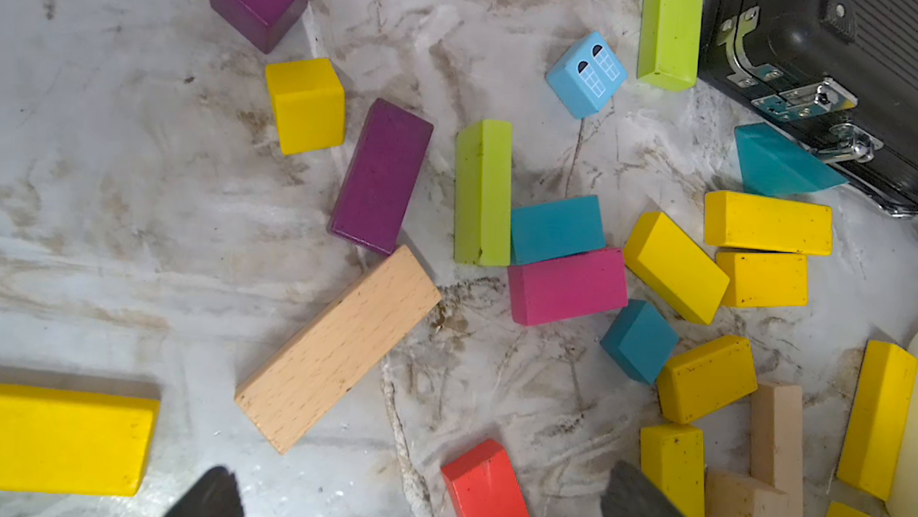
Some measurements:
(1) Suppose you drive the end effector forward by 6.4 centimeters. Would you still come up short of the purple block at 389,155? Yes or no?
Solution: Yes
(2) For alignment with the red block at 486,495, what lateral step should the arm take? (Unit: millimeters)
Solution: Right: 29 millimeters
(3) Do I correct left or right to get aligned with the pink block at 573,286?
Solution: Right
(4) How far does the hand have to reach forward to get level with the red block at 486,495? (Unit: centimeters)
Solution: About 8.0 centimeters
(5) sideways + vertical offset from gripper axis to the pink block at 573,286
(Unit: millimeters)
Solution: Right: 74 millimeters, down: 52 millimeters
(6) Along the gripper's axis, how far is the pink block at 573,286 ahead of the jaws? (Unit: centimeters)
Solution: About 13.7 centimeters
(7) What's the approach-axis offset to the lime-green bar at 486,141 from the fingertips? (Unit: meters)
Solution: About 0.140 meters
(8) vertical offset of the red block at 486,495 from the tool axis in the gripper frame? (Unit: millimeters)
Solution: Down: 117 millimeters
